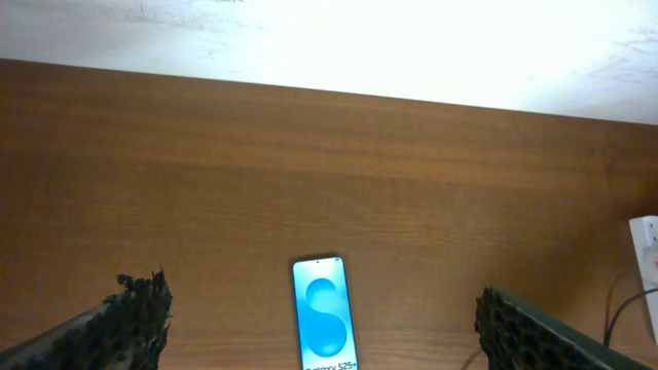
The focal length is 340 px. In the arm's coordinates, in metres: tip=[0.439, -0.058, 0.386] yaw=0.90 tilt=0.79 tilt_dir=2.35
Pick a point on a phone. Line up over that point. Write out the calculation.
Phone: pixel (327, 343)
Spot straight below the gripper: (291, 299)
Error right in the image ≈ 0.050 m
Error up in the image ≈ -0.056 m
Image right, in the arm's axes = (cos(yaw), sin(yaw)) = (cos(0.90), sin(0.90)) = (0.622, 0.783)
Image up, in the arm's axes = (-sin(yaw), cos(yaw)) = (-0.783, 0.622)
Move = error right × image right + error up × image up = 0.050 × (0.622, 0.783) + (-0.056) × (-0.783, 0.622) = (0.075, 0.004) m
New position = tip + move = (0.439, -0.058) + (0.075, 0.004) = (0.514, -0.054) m
Length of the move = √(0.075² + 0.004²) = 0.075 m
Lined up to begin with (within 0.02 m)? 0.075 ≥ 0.02, so no
